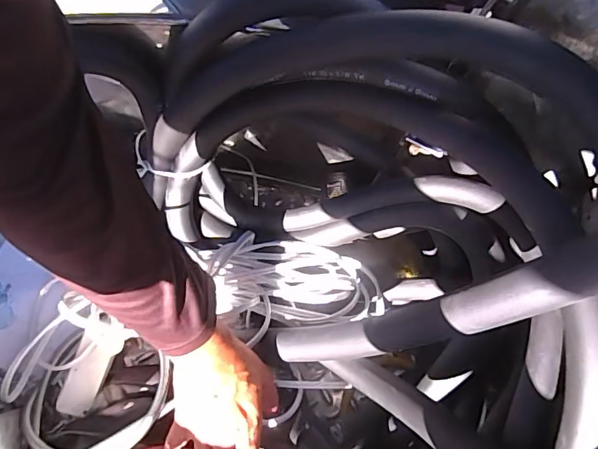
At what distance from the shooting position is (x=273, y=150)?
0.70 m

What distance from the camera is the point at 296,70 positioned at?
1.560ft

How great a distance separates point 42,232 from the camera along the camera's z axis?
30.0 centimetres

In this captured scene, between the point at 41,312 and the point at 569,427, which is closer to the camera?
the point at 569,427

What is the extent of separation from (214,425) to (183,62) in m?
0.36

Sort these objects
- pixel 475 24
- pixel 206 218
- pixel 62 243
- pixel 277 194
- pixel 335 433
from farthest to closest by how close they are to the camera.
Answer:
1. pixel 277 194
2. pixel 206 218
3. pixel 335 433
4. pixel 475 24
5. pixel 62 243

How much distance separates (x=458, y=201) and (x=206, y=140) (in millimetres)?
286

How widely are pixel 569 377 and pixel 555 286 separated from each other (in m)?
0.08

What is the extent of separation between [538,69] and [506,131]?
6.6 centimetres

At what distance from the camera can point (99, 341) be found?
57.2cm

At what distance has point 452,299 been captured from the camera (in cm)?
38.7

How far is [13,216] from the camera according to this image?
0.925ft

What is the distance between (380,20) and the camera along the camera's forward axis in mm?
432

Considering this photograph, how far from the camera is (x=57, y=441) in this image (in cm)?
54.3

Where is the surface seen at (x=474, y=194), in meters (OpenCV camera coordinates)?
(0.174, -0.030, 0.480)

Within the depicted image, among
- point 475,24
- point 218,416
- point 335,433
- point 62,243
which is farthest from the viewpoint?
point 335,433

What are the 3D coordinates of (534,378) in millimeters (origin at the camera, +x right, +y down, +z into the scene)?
(191, 125, 392)

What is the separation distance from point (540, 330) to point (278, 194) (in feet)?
1.38

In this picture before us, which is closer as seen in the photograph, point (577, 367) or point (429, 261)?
point (577, 367)

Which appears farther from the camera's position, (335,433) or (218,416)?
(335,433)

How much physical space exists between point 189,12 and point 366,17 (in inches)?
9.06

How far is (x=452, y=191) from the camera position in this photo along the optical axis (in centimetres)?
49.5

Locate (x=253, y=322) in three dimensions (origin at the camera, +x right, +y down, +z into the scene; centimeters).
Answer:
(-5.7, 12.4, 61.0)
